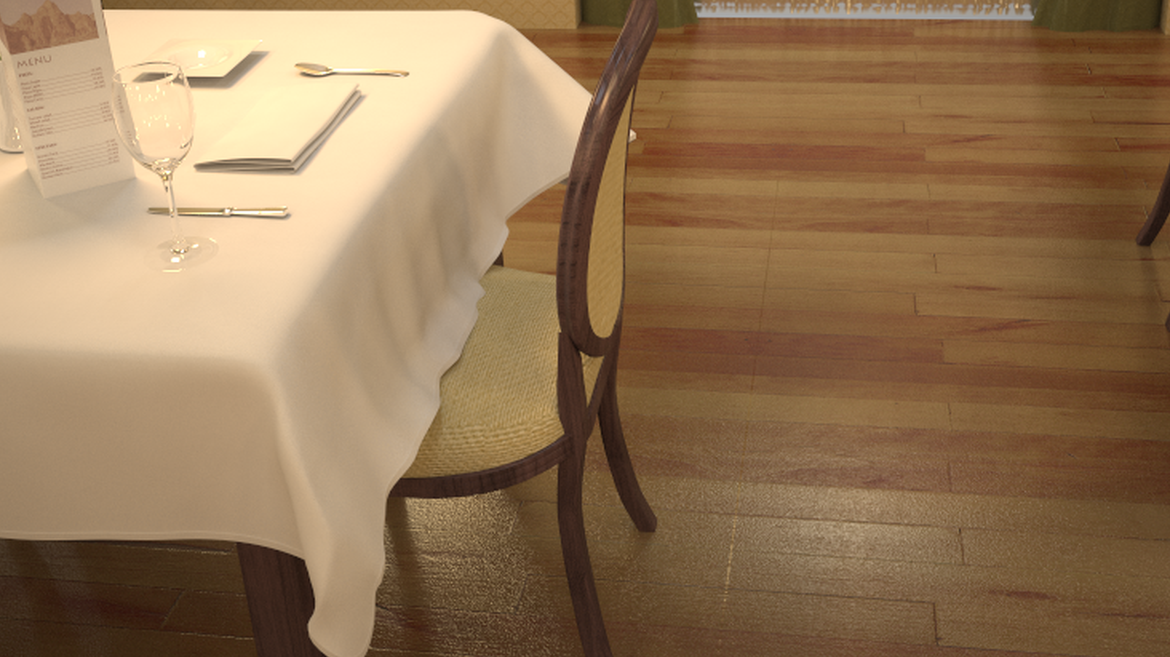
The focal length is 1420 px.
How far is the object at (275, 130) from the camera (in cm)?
198.5
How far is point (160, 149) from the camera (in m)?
1.570
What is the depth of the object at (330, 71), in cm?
218.1
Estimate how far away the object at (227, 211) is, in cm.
175.2
